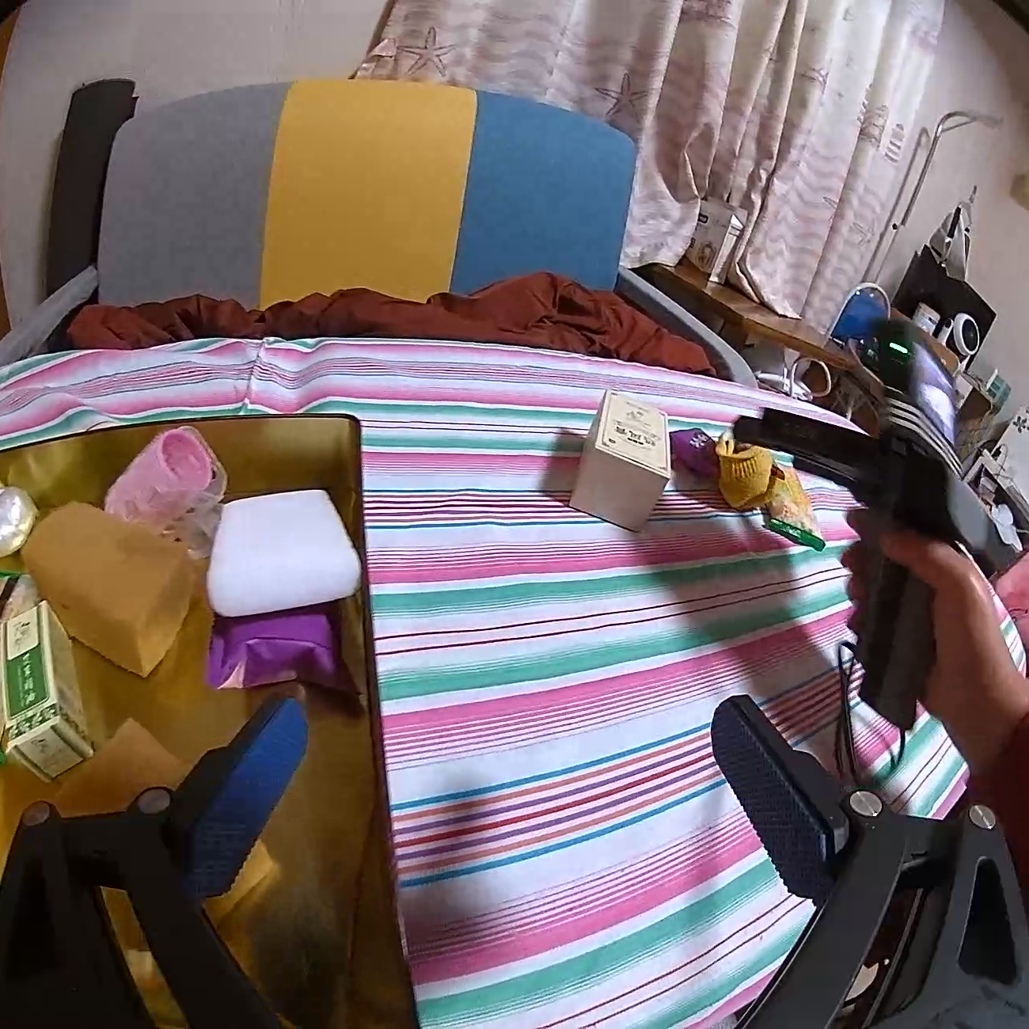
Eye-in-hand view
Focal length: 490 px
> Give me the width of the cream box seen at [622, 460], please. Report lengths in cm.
Around 5.7cm
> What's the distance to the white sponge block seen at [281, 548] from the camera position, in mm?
Around 171mm
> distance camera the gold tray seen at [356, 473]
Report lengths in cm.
Around 20.9cm
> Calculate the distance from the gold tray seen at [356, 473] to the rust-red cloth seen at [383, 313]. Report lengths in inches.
Around 12.3in
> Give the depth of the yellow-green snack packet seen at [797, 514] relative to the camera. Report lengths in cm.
Around 36.1cm
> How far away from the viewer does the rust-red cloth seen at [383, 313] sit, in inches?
Around 17.2in
